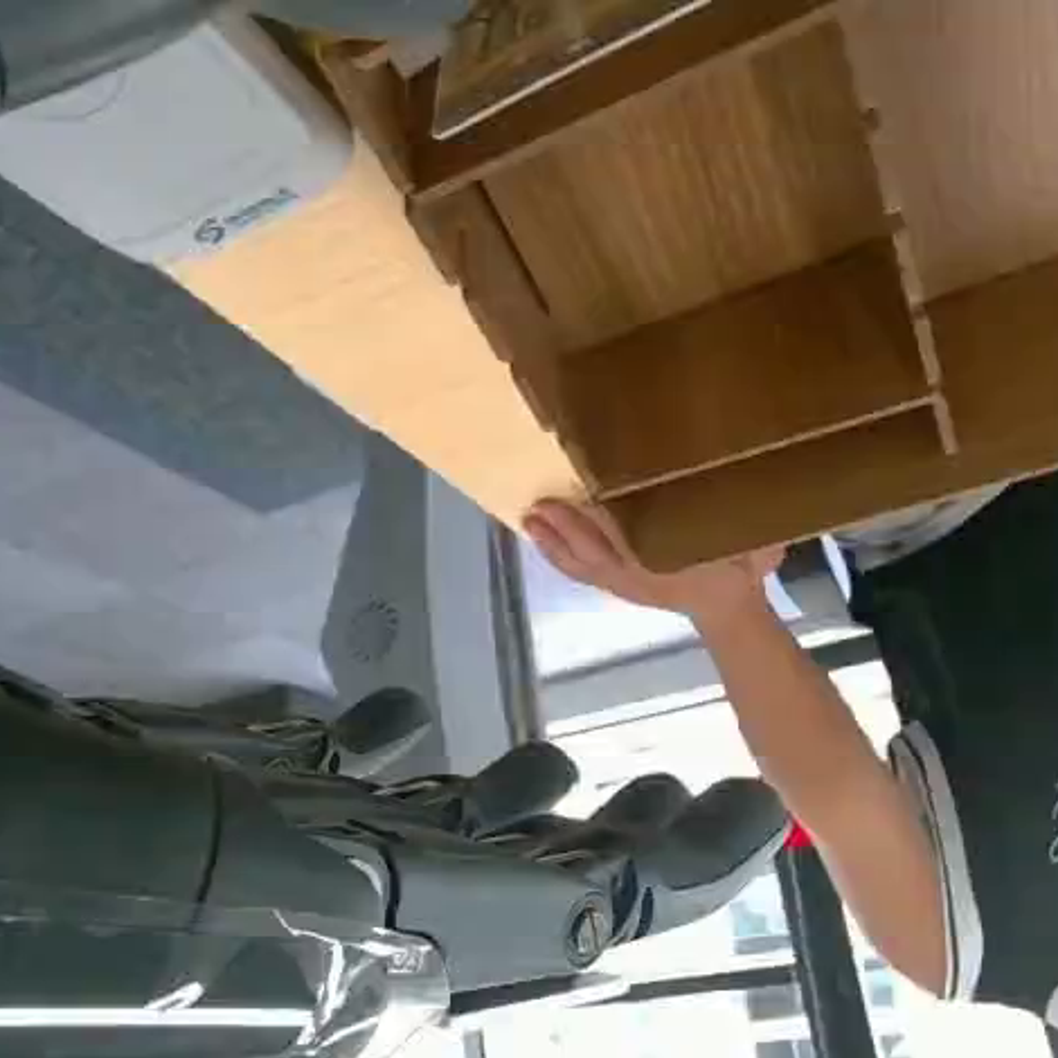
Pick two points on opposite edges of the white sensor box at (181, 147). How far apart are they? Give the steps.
True size ≈ 8.3 cm
Edges: (51, 207), (311, 88)
Size in pixels = √((311 − 51)² + (207 − 88)²) = 286 px
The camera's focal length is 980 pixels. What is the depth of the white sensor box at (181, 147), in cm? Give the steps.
Distance = focal length × true size ÷ size in pixels = 980 × 8.3 ÷ 286 = 28.4 cm
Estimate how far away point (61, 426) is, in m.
1.829
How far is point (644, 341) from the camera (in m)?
0.302
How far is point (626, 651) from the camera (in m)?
3.851
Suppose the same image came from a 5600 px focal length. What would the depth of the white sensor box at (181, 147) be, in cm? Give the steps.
Distance = focal length × true size ÷ size in pixels = 5600 × 8.3 ÷ 286 = 162.5 cm
